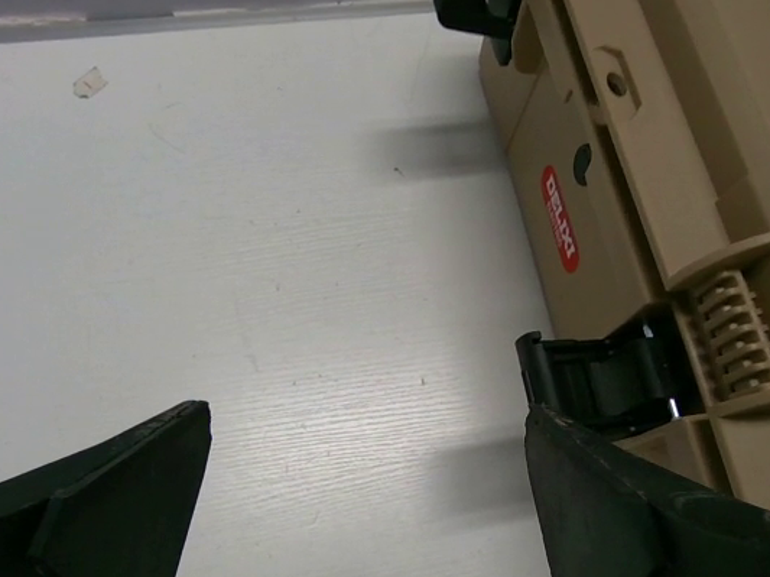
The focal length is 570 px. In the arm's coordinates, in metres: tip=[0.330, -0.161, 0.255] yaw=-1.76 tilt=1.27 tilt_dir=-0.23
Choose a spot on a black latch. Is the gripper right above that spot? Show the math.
Black latch: pixel (621, 383)
Where the gripper would land: (334, 514)
Gap right in the image: about 0.130 m
Gap up in the image: about 0.047 m
Image right, in the arm's axes = (cos(yaw), sin(yaw)) = (cos(-1.76), sin(-1.76)) = (-0.188, -0.982)
Image up, in the arm's axes = (-sin(yaw), cos(yaw)) = (0.982, -0.188)
Move = gap right * image right + gap up * image up = 0.130 * (-0.188, -0.982) + 0.047 * (0.982, -0.188) = (0.022, -0.136) m
New position = tip + move = (0.330, -0.161) + (0.022, -0.136) = (0.352, -0.297) m
Length of the move = sqrt(0.022^2 + (-0.136)^2) = 0.138 m
Lined up (within 0.02 m)? 0.138 >= 0.02, so no
